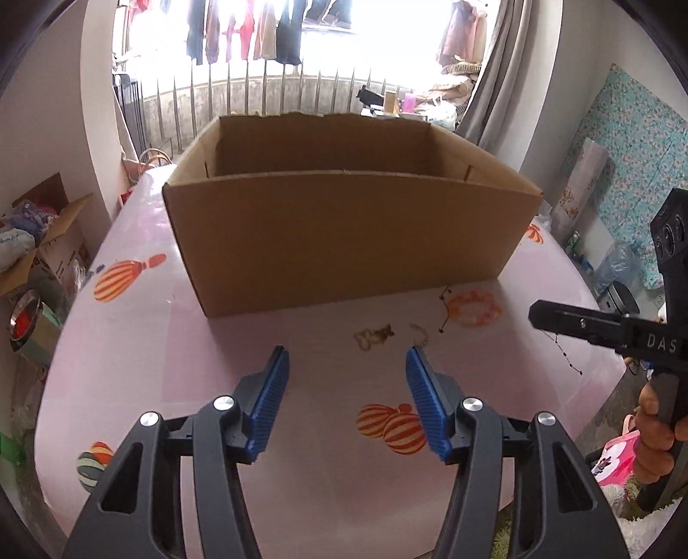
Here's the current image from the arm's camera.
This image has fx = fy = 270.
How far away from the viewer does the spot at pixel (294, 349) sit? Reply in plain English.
Roughly 17.5 cm from the viewpoint.
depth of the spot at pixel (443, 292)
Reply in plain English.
Depth: 22.9 cm.
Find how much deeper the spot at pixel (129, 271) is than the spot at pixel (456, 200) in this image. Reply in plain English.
4.9 cm.
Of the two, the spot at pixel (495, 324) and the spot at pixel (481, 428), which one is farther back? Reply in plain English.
The spot at pixel (495, 324), by depth.
